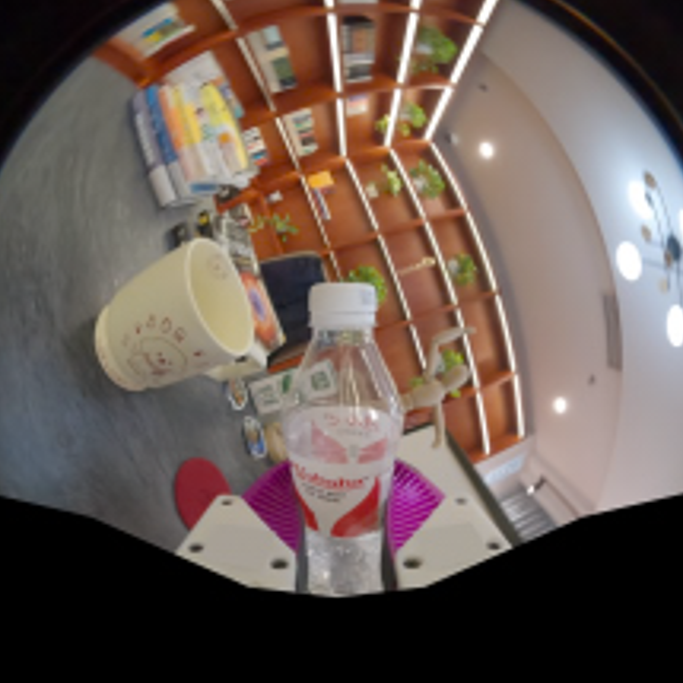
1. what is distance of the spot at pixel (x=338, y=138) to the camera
197.9 centimeters
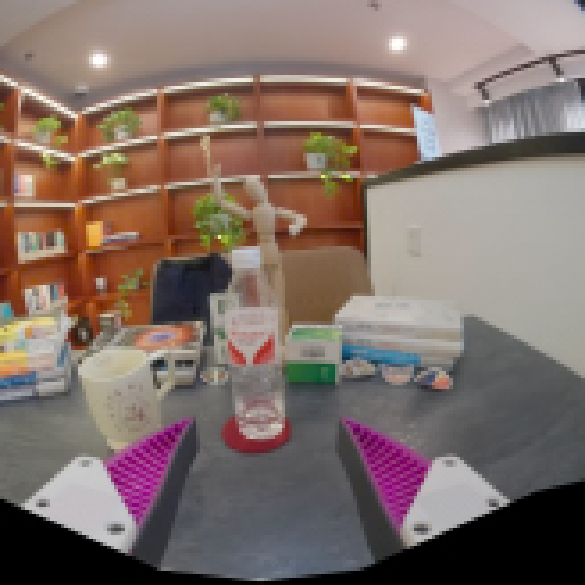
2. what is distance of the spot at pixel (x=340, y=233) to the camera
259.7 centimeters
